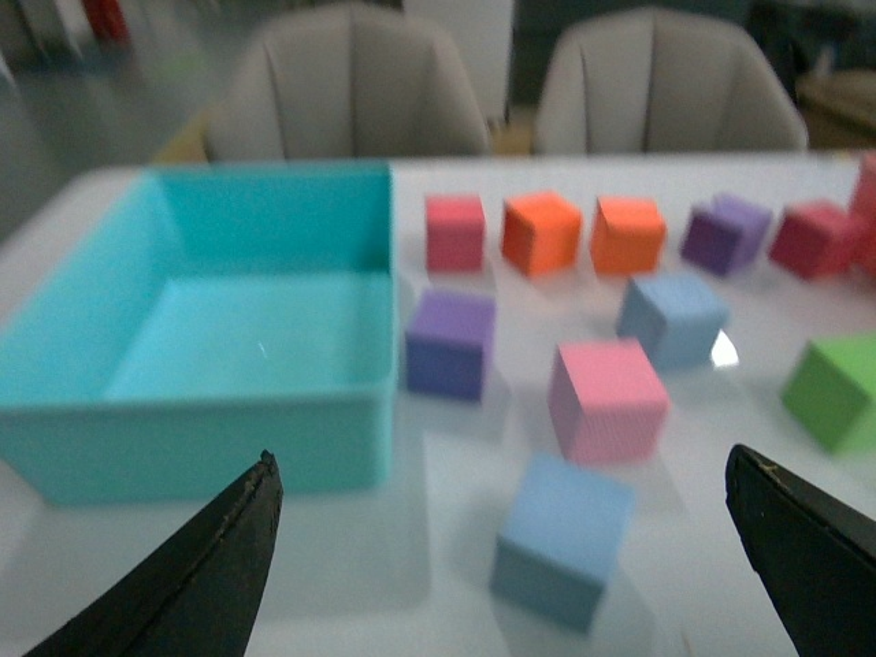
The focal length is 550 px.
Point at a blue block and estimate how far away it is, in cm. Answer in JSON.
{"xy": [561, 537], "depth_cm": 27.1}
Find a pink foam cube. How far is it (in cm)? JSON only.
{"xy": [455, 218], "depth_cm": 53.1}
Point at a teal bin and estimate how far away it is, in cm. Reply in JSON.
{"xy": [260, 349], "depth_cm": 46.9}
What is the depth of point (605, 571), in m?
0.26
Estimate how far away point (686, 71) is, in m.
0.96
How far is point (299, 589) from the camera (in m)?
0.31
